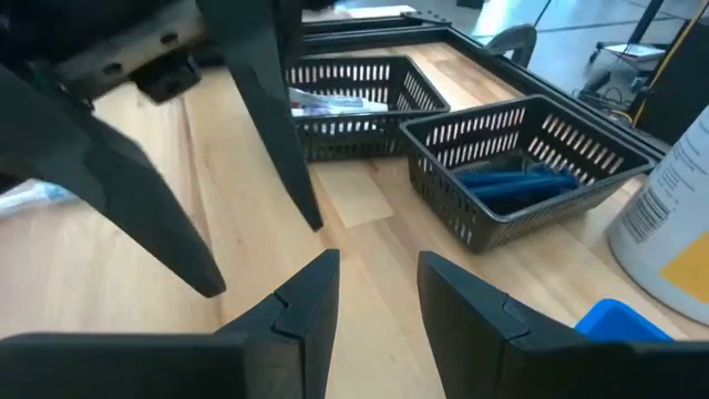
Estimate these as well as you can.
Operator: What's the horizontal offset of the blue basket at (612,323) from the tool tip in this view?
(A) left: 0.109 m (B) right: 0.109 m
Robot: (B)
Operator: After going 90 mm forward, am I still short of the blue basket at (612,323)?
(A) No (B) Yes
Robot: (A)
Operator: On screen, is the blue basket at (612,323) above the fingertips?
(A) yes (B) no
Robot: (B)
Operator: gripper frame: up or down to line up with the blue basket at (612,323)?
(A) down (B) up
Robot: (A)
